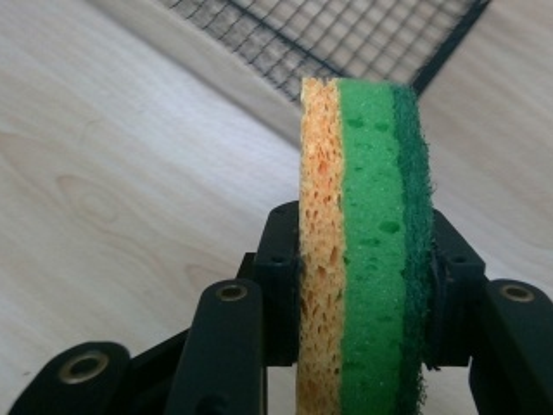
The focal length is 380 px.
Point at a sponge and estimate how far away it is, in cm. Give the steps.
Position in the image: (365, 220)
Opposite edges: (301, 246), (428, 247)
Span in pixels = √((428 − 301)² + (247 − 246)²) = 127 px
Real span ≈ 2.6 cm
Depth = focal length × real span / span in pixels = 380 × 2.6 / 127 = 7.8 cm
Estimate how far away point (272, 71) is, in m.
0.238
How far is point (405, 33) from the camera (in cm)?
24.4
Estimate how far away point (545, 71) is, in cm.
24.0
